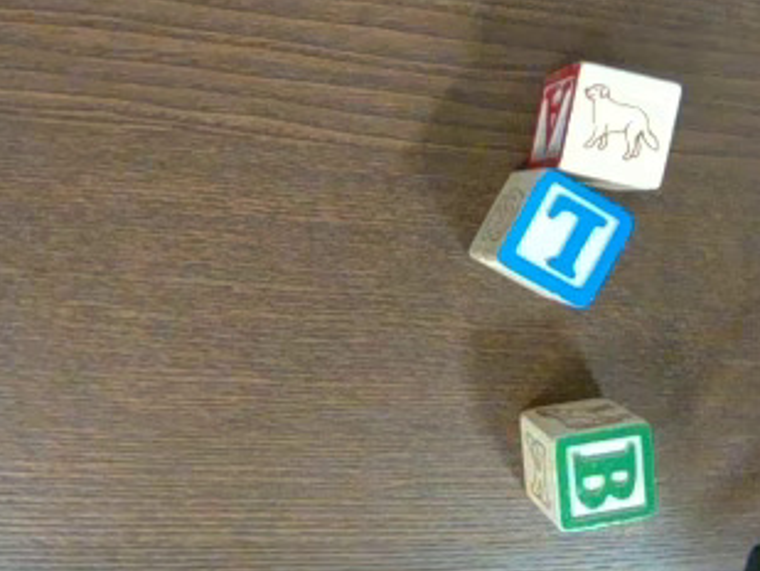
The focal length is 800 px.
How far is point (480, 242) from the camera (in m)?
0.243
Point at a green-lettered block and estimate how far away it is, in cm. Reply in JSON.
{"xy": [586, 436], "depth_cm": 23.2}
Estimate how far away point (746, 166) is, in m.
0.258
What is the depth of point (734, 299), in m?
0.264
